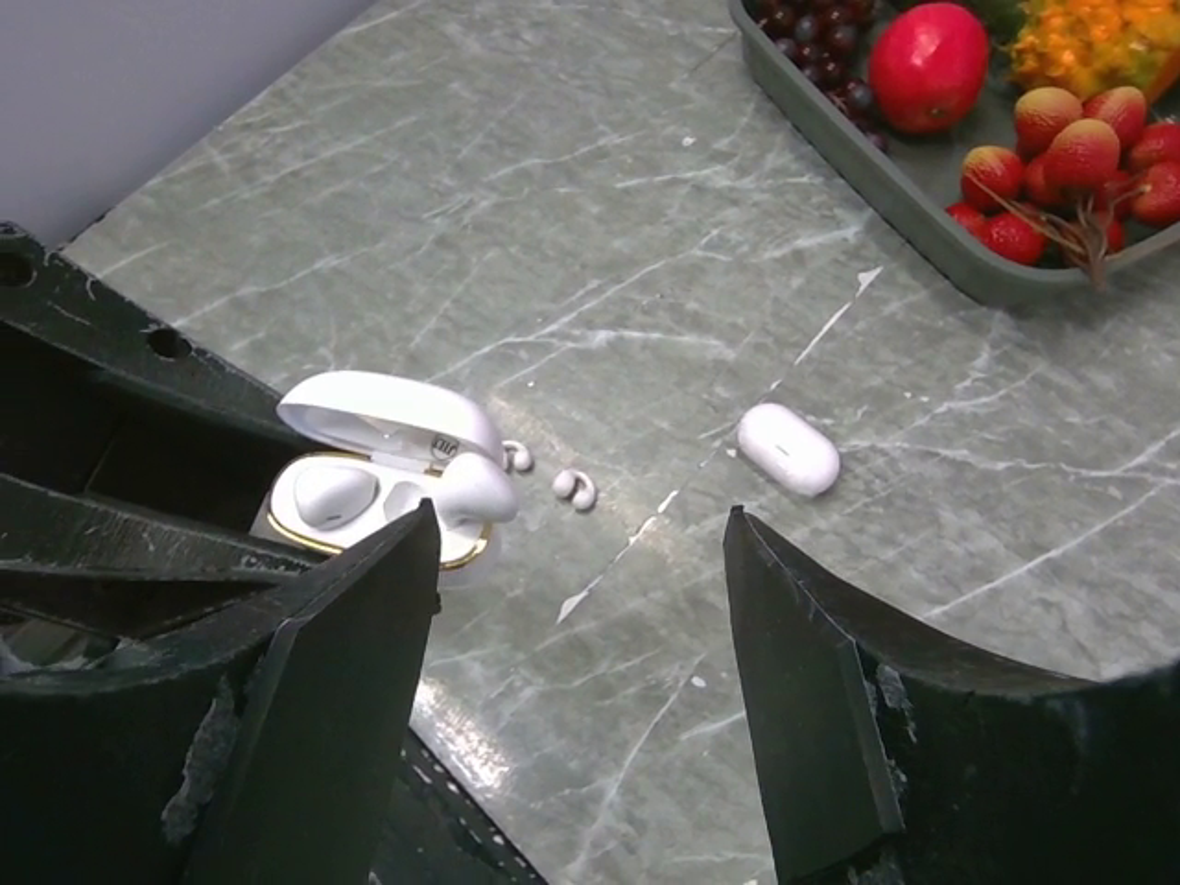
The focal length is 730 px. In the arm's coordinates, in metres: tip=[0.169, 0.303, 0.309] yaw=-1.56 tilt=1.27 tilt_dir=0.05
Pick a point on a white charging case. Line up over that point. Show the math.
White charging case: pixel (399, 428)
Going straight down, the gripper lands at: (658, 663)
Gap right in the picture ≈ -0.040 m
Gap up in the picture ≈ 0.022 m
Picture right, in the arm's axes = (cos(yaw), sin(yaw)) = (cos(-1.56), sin(-1.56)) = (0.011, -1.000)
Picture up, in the arm's axes = (-sin(yaw), cos(yaw)) = (1.000, 0.011)
Move = gap right × picture right + gap up × picture up = -0.040 × (0.011, -1.000) + 0.022 × (1.000, 0.011) = (0.022, 0.040) m
New position = tip + move = (0.169, 0.303) + (0.022, 0.040) = (0.191, 0.343) m
Length of the move = √(0.022² + 0.040²) = 0.046 m
Lined up before moving (within 0.02 m)? 0.046 ≥ 0.02, so no
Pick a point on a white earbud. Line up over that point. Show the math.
White earbud: pixel (576, 483)
Going straight down, the gripper lands at: (658, 663)
Gap right in the picture ≈ -0.049 m
Gap up in the picture ≈ 0.110 m
Picture right, in the arm's axes = (cos(yaw), sin(yaw)) = (cos(-1.56), sin(-1.56)) = (0.011, -1.000)
Picture up, in the arm's axes = (-sin(yaw), cos(yaw)) = (1.000, 0.011)
Move = gap right × picture right + gap up × picture up = -0.049 × (0.011, -1.000) + 0.110 × (1.000, 0.011) = (0.109, 0.050) m
New position = tip + move = (0.169, 0.303) + (0.109, 0.050) = (0.278, 0.353) m
Length of the move = √(0.109² + 0.050²) = 0.120 m
Lined up before moving (within 0.02 m)? 0.120 ≥ 0.02, so no
